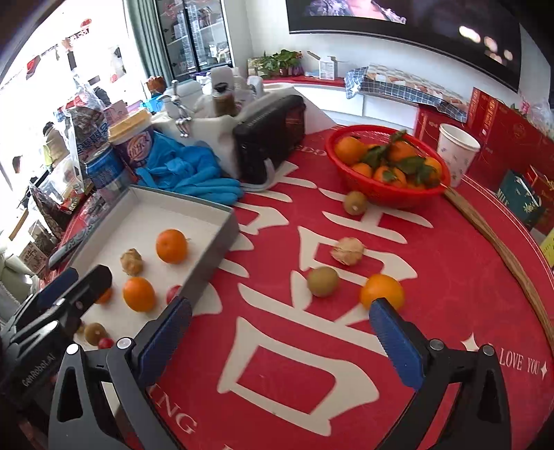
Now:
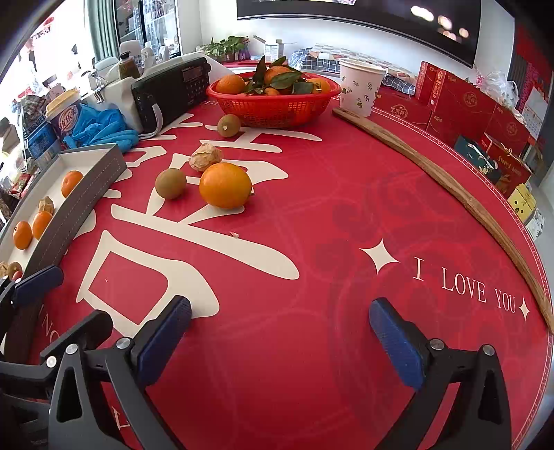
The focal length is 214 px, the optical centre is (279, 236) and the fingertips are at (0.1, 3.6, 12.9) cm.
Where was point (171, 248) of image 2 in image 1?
[333, 348]
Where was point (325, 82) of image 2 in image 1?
[438, 163]
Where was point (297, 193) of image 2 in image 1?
[426, 295]
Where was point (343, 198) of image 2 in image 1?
[454, 298]
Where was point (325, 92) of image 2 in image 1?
[441, 178]
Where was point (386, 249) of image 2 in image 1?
[474, 340]
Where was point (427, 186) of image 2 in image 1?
[501, 274]
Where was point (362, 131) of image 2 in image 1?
[458, 212]
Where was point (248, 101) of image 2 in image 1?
[386, 189]
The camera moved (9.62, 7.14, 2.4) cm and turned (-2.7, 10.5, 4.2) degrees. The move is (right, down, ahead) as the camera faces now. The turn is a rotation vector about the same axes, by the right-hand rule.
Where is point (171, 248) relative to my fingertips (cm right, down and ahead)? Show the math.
Match in image 1: (333, 348)
Lens distortion: too large to triangulate
Depth ≈ 13.5 cm
Right of the camera ≈ -7.5 cm
Down from the camera ≈ 0.8 cm
From the fingertips = (right, down, depth) − fingertips = (-7.5, 0.8, 13.5) − (0.1, 3.6, 12.9) = (-7.6, -2.8, 0.6) cm
Is that point where the fingertips would close? no
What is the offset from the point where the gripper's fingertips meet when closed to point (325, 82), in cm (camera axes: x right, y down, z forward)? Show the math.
Match in image 1: (438, 163)
Lens distortion: too large to triangulate
Depth ≈ 19.9 cm
Right of the camera ≈ 5.5 cm
Down from the camera ≈ -18.2 cm
From the fingertips = (right, down, depth) − fingertips = (5.5, -18.2, 19.9) − (0.1, 3.6, 12.9) = (5.4, -21.8, 7.0) cm
Is that point where the fingertips would close? no
